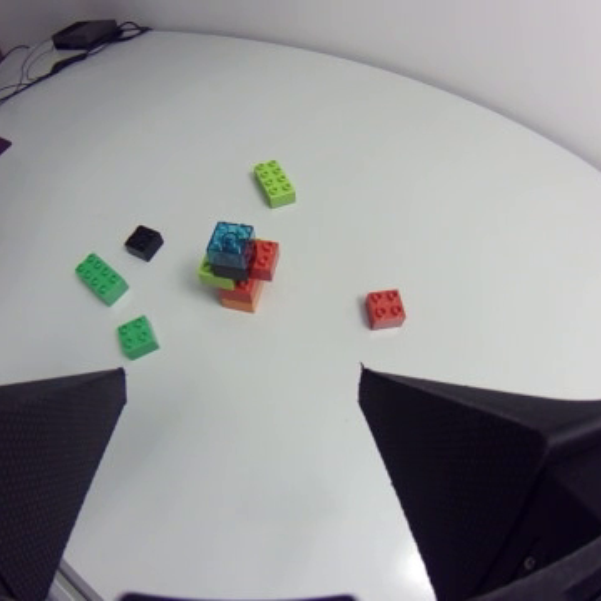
To place the blue brick @ x=234, y=234 at the green brick @ x=97, y=274, which direction across the image would it travel, left or right?
Answer:
Left.
Is the blue brick @ x=234, y=234 too wide to go between the gripper's fingers at their full opening of 8 centimeters? (yes/no)
Answer:
No.
